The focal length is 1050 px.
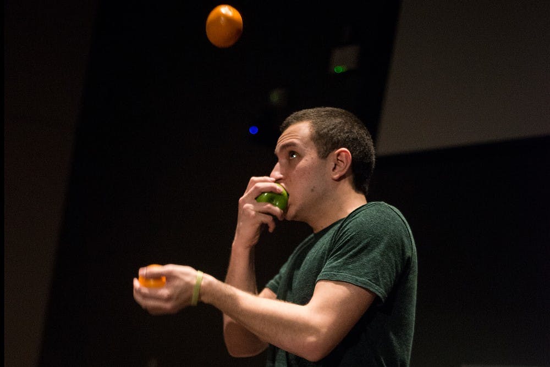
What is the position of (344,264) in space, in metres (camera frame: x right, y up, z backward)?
(0.18, -0.21, -2.68)

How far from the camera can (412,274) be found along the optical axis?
2.98m

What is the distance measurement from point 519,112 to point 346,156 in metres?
1.09

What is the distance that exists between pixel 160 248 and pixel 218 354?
0.65 meters

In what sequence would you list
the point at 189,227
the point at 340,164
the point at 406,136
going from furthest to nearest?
1. the point at 189,227
2. the point at 406,136
3. the point at 340,164

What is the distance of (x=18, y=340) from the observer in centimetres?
537

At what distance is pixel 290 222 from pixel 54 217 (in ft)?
4.26

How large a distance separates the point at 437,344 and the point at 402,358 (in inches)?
61.2

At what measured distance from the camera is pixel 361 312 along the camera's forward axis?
2.64 metres

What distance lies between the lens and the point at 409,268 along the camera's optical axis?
2.95 m

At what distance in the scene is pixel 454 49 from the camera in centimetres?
471

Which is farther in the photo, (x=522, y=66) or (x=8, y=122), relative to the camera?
(x=8, y=122)

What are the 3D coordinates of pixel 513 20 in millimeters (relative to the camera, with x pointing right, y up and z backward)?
(988, 676, -4352)

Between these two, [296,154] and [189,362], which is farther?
[189,362]

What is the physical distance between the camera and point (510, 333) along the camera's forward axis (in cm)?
399

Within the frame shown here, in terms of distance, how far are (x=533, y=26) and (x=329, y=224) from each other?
1.41 metres

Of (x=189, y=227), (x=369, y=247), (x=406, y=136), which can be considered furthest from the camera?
(x=189, y=227)

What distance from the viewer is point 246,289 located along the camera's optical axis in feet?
11.8

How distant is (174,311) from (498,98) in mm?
2236

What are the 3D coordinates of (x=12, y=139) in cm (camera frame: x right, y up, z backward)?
(-136, 23, -544)

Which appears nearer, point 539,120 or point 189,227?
point 539,120

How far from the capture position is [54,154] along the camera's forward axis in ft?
18.5

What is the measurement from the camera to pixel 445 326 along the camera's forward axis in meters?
4.37
